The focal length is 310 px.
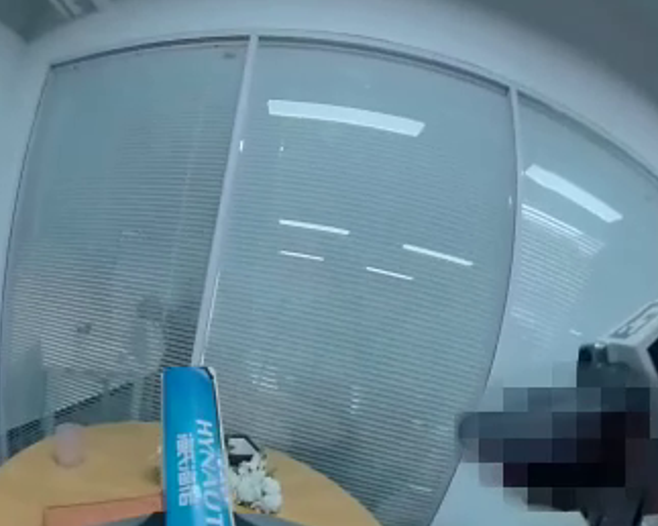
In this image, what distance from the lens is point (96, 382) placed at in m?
1.005

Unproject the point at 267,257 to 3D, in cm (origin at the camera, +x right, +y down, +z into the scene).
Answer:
(-22.3, -2.4, 118.1)

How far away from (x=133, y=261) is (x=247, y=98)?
84.0 centimetres

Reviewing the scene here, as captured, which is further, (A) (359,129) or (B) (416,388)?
(A) (359,129)

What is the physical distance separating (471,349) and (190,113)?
1.470 m

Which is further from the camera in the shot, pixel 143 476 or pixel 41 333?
pixel 41 333

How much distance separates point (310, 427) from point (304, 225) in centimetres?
77.0

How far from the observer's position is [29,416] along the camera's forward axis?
0.910m

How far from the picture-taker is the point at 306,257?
1.197 meters

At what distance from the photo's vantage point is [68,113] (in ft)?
3.977

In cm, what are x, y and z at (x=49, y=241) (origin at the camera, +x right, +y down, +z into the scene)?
(-125.9, -20.1, 109.0)

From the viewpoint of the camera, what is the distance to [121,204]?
3.799ft

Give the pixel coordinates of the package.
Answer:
(206, 516)

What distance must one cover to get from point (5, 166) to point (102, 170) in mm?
694

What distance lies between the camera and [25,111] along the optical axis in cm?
118.5

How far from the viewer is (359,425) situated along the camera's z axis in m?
1.118

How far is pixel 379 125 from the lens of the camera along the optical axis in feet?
4.354

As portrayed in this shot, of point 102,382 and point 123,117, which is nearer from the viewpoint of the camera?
point 102,382
